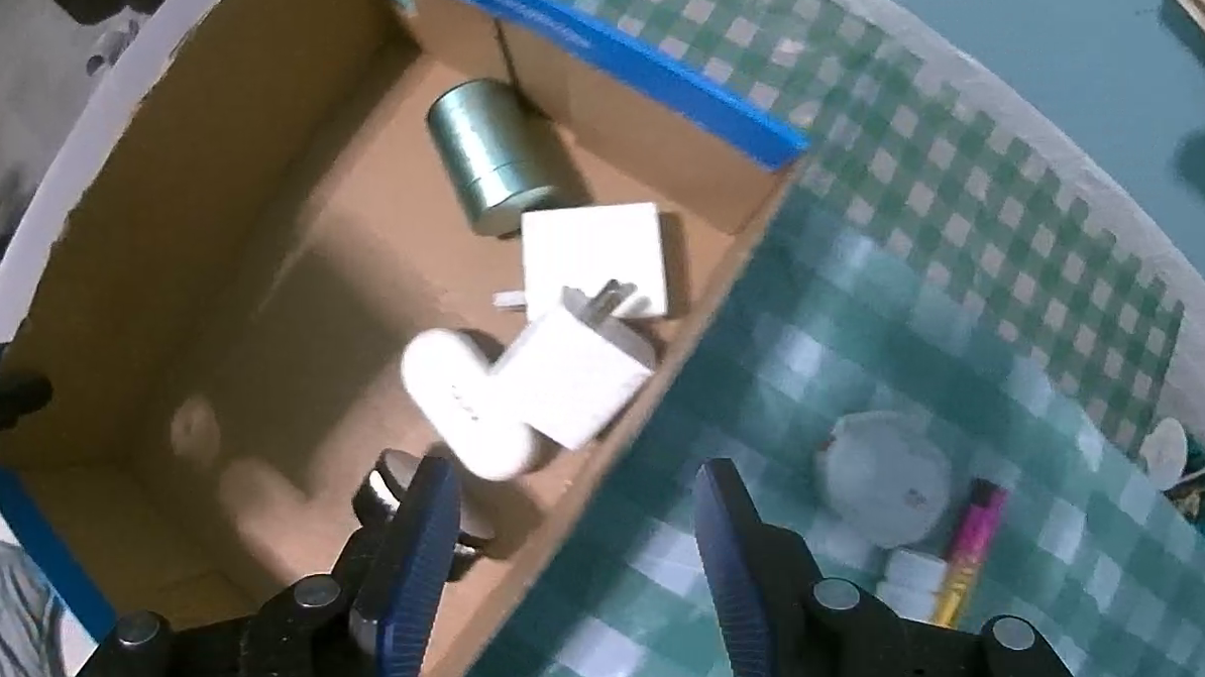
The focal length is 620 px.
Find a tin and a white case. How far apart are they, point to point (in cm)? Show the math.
Tin: pixel (497, 161), depth: about 25.8 cm
White case: pixel (466, 414), depth: about 25.5 cm
Offset across the image: about 10.7 cm
Depth offset = 25.8 - 25.5 = 0.3 cm
Total distance = sqrt(offset across the image^2 + depth offset^2) = sqrt(10.7^2 + 0.3^2) = 10.7 cm
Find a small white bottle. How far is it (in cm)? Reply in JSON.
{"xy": [910, 575], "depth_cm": 23.7}
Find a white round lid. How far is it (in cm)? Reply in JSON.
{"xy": [885, 479], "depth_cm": 25.0}
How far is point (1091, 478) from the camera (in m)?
0.258
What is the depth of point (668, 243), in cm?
28.9
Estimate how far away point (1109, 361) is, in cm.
57.9
